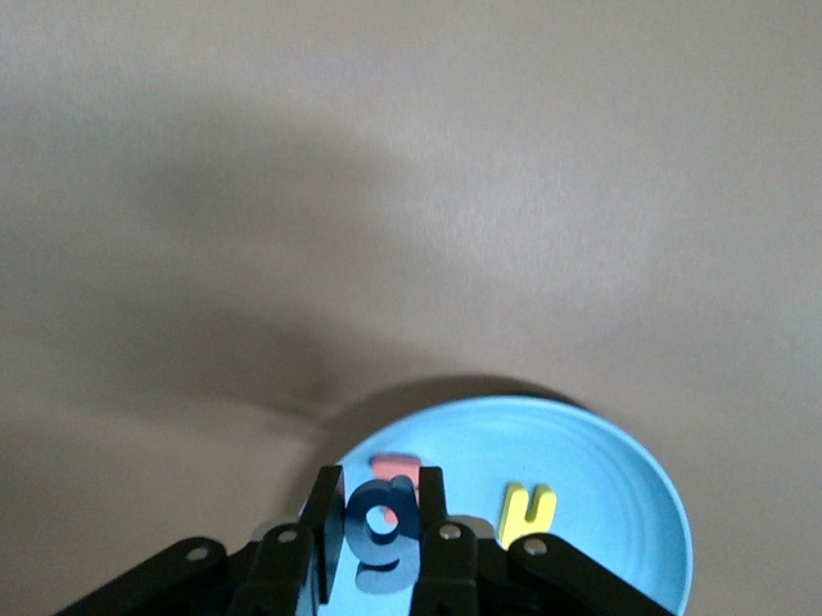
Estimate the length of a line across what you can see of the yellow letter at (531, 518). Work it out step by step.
Physical size: about 2.5 cm
Edges: (502, 512), (551, 522)
Size in pixels = sqrt((551 - 502)^2 + (522 - 512)^2) = 50 px
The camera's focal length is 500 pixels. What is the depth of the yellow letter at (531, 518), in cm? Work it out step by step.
Depth = focal length * physical size / size in pixels = 500 * 2.5 / 50 = 25.0 cm
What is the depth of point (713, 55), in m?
0.212
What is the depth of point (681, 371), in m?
0.243
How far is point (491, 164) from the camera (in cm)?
21.6
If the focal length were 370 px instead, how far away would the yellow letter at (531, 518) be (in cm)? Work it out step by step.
Depth = focal length * physical size / size in pixels = 370 * 2.5 / 50 = 18.5 cm
